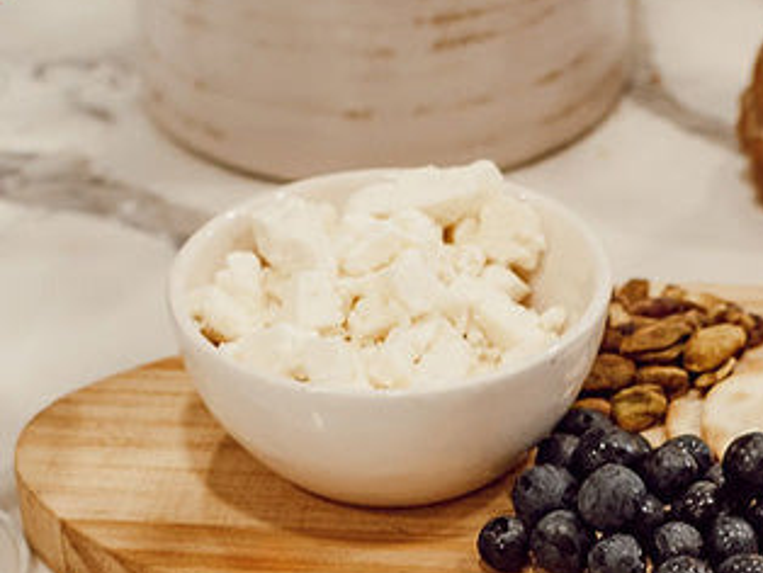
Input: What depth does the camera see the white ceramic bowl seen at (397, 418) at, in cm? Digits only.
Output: 79.2
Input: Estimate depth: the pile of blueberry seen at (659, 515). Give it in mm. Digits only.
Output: 802
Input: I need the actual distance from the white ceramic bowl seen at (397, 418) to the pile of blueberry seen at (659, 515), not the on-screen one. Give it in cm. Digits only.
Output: 7.0
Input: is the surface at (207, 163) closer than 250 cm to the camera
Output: yes
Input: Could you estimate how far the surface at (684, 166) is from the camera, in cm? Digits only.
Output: 102.5
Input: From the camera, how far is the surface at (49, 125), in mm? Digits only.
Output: 1046
